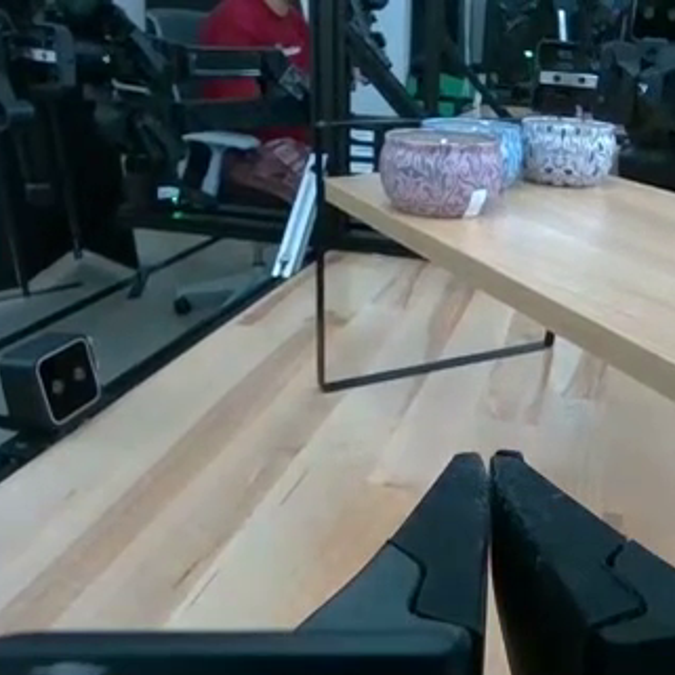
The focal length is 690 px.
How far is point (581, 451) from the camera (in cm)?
42.6
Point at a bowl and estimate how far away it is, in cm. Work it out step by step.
Pixel: (442, 167)
Opposite edges: (380, 169), (502, 179)
Apparent size = sqrt((502 - 380)**2 + (179 - 169)**2) = 122 px
Real size ~ 6.0 cm
Distance from the camera = focal length * real size / apparent size = 690 * 6.0 / 122 = 33.9 cm
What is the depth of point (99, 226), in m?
3.162
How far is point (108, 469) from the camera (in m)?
0.381
